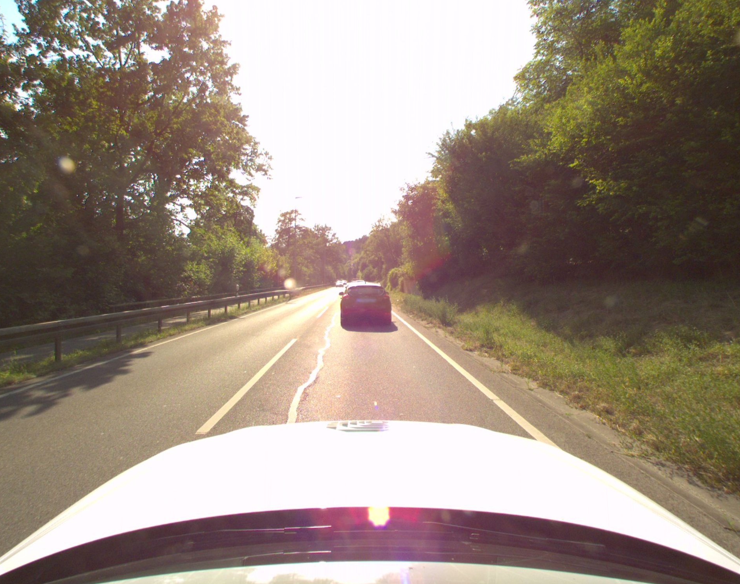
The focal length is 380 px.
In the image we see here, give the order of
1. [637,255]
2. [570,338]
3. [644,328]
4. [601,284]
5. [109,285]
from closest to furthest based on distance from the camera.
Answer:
[644,328] → [570,338] → [637,255] → [601,284] → [109,285]

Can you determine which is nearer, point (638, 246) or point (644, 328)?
point (644, 328)

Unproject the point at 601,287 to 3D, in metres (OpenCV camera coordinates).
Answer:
(5.97, -0.13, 10.13)

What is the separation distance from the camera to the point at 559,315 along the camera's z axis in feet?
31.4

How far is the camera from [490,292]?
1564 cm

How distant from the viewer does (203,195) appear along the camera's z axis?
62.7 feet

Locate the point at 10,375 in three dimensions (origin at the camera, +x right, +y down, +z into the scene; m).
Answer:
(-6.08, 1.39, 6.17)

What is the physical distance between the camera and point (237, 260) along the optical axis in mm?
27302

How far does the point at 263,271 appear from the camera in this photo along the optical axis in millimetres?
37154

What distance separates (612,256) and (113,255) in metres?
16.9

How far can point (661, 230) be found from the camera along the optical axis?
7532mm

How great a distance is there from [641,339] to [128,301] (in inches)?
642

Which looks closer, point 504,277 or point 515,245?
point 515,245

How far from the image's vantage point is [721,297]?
259 inches

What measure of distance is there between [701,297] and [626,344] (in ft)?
5.22

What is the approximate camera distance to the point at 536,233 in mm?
12575

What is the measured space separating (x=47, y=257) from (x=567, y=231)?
15.2 meters

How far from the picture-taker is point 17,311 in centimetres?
977

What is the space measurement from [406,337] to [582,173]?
577 centimetres

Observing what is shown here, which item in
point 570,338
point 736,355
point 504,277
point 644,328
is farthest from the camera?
point 504,277

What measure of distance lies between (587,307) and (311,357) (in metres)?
6.43

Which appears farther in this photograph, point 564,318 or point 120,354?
point 564,318

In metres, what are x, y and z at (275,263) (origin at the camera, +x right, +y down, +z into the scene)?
(-11.21, -3.30, 43.82)
